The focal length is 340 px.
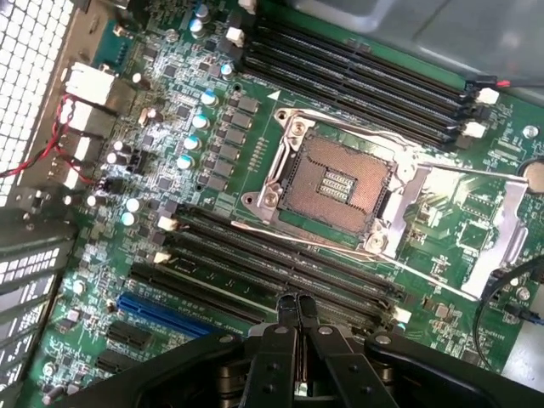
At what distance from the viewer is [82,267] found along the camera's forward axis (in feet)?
0.703

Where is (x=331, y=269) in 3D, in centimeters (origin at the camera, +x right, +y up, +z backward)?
(3.7, -3.8, -20.7)

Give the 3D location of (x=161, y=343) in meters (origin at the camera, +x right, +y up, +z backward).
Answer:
(-0.072, -0.088, -0.216)

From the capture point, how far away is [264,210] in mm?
208

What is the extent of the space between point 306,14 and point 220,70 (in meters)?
0.064

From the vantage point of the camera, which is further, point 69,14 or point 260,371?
point 69,14

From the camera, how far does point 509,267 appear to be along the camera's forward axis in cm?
20.5

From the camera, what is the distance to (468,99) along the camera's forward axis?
0.640 feet

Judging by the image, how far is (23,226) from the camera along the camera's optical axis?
0.186m

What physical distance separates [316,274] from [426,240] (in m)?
0.072

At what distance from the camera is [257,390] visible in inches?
2.87

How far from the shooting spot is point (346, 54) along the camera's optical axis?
20.1 centimetres

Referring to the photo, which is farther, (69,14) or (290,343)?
(69,14)

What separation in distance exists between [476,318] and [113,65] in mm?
267

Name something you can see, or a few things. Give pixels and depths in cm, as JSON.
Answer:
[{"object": "open processor socket", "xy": [336, 183], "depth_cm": 20.8}, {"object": "motherboard", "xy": [204, 127], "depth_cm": 20.3}]

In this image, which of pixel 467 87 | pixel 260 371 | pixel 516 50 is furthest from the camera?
pixel 467 87

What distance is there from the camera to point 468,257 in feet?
0.680

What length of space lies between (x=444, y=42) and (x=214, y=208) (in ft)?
0.534
